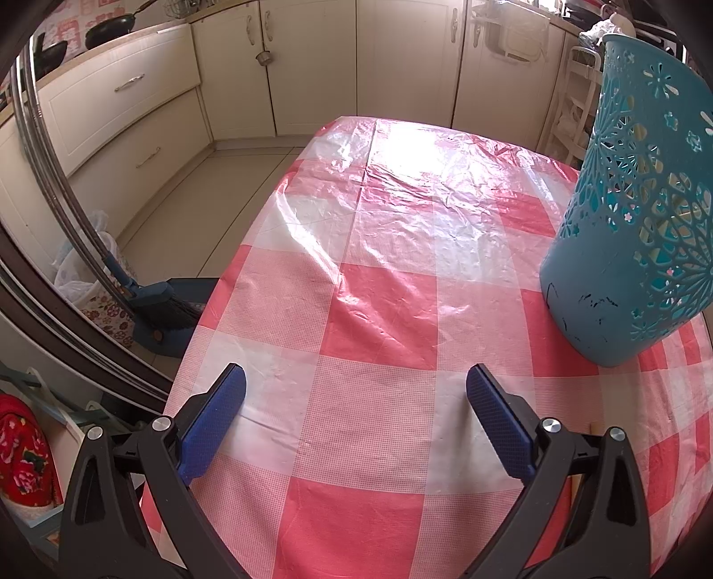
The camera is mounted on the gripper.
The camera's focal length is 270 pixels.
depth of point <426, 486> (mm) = 87
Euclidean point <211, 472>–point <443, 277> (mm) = 154
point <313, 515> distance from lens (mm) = 80
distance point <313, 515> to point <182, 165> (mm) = 1342
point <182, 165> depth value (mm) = 972
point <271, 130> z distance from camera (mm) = 1040
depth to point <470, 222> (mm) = 179
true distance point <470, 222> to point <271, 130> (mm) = 1177
